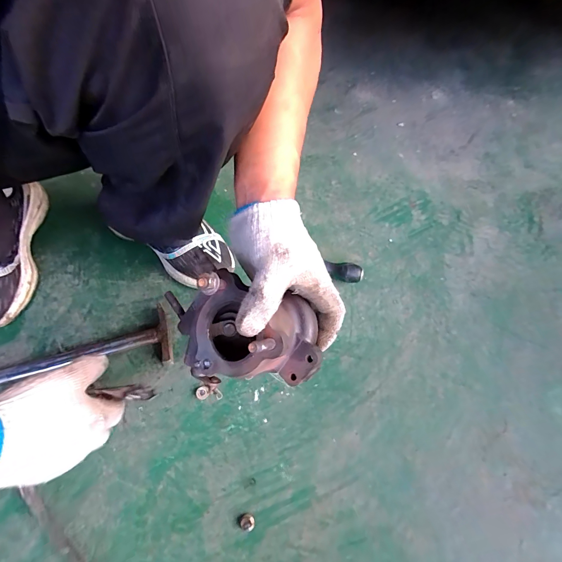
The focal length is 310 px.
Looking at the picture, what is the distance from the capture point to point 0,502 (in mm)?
384

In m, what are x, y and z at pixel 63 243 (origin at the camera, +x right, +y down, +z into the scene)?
(-0.403, -0.069, 0.581)

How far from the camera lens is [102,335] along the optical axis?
493mm

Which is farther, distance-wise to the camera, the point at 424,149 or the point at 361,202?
the point at 424,149

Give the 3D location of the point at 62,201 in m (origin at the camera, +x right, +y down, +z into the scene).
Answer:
(-0.425, -0.154, 0.609)

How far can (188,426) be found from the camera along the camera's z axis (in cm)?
43.7

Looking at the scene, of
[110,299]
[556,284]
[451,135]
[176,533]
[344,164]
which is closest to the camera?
[176,533]

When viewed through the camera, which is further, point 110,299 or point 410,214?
point 410,214

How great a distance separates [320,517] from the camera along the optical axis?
1.282 feet

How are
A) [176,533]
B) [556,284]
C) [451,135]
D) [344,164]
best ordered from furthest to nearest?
[451,135] → [344,164] → [556,284] → [176,533]

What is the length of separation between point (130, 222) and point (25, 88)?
0.250m

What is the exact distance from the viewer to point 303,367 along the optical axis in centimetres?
31.3

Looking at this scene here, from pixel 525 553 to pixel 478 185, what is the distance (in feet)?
2.171

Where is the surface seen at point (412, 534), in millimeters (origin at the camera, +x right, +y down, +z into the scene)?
(164, 318, 392)

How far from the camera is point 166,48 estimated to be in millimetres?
162

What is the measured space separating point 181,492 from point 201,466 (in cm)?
3.6

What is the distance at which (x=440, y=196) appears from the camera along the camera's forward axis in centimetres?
68.8

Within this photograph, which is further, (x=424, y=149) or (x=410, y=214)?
(x=424, y=149)

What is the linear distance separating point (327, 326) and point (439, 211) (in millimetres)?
485

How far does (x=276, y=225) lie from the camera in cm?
28.6

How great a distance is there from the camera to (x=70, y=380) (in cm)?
30.5

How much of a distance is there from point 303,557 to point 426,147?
0.880 m

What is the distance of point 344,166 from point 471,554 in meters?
0.699
